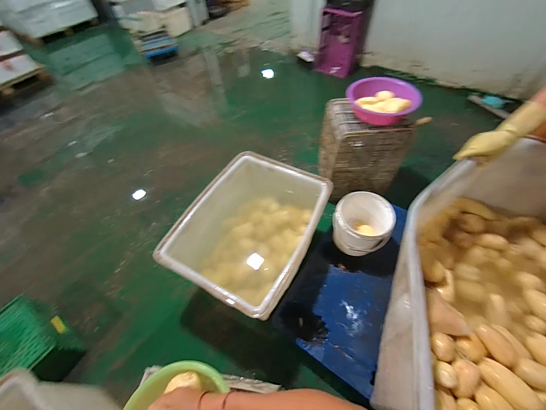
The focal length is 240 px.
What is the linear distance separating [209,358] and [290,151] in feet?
6.450

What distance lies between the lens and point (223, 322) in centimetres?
146.2

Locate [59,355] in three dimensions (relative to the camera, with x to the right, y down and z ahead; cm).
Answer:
(-102.8, 72.1, 113.9)

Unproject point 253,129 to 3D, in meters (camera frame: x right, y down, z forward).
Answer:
(-0.210, -0.819, 2.577)

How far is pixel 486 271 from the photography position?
3.457ft

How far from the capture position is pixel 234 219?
1418mm

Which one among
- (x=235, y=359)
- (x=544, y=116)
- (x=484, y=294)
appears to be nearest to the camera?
(x=544, y=116)

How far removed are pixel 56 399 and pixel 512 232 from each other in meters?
2.026

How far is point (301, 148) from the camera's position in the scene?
2.499 meters

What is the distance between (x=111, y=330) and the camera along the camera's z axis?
1.328m

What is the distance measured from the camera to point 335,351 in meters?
1.105

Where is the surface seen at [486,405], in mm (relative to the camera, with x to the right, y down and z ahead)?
(638, 599, 708)

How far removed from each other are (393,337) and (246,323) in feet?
3.081

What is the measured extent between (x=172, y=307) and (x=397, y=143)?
5.478ft

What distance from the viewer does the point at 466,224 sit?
1.144 metres

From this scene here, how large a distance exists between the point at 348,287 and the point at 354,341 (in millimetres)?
244

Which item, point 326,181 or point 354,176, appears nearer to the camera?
point 326,181

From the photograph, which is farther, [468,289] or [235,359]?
[235,359]

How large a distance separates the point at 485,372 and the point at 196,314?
1.359m

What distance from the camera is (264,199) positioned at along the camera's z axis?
1.460 m

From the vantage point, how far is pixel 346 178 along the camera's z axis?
5.068ft

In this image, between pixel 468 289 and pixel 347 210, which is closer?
pixel 468 289

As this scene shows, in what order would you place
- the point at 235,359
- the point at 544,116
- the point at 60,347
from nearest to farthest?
the point at 544,116 < the point at 60,347 < the point at 235,359
